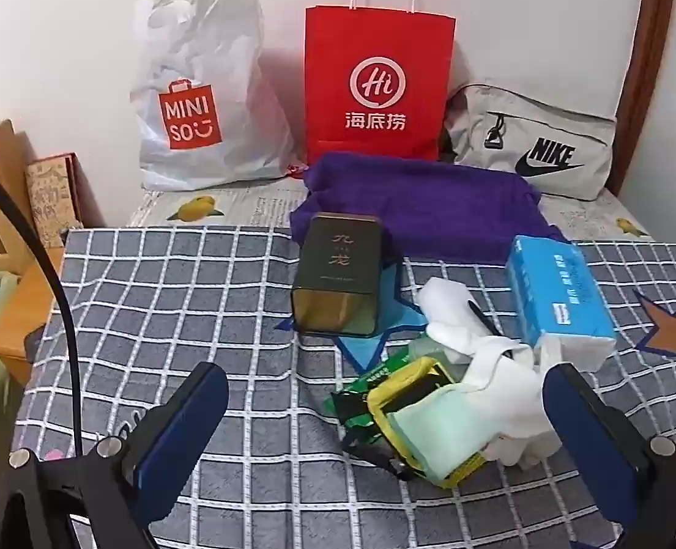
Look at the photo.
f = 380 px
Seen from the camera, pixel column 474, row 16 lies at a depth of 0.547 meters.
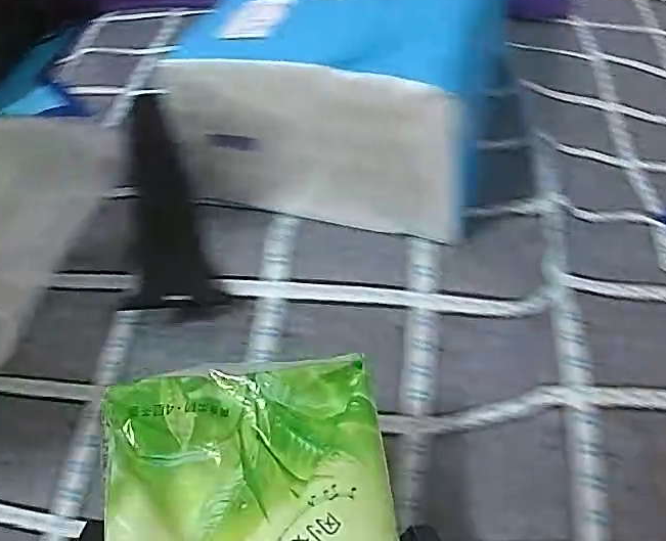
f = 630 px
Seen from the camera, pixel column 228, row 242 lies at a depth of 0.195 meters.
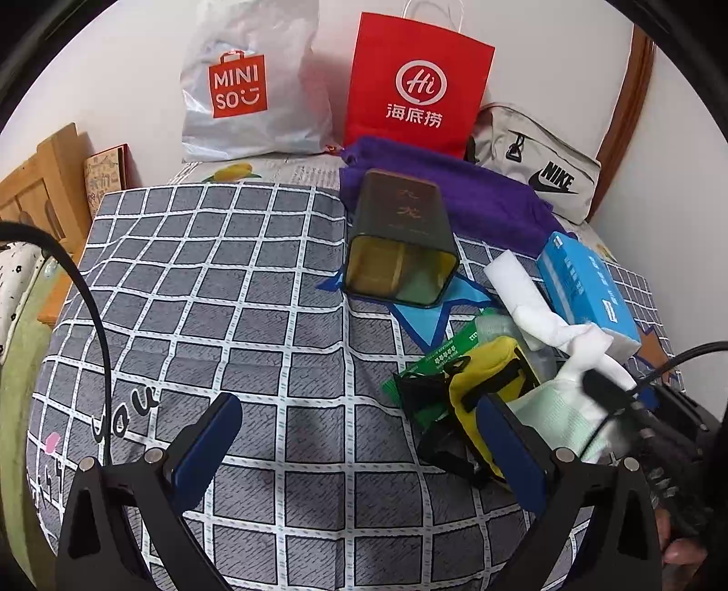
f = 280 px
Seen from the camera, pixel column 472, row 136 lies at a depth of 0.427 meters.
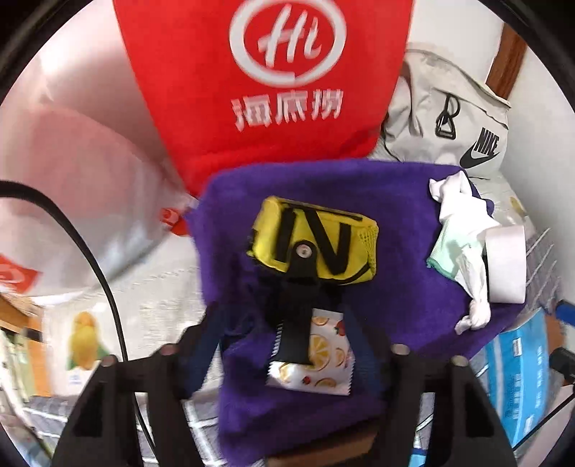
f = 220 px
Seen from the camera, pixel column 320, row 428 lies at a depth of 0.098 meters.
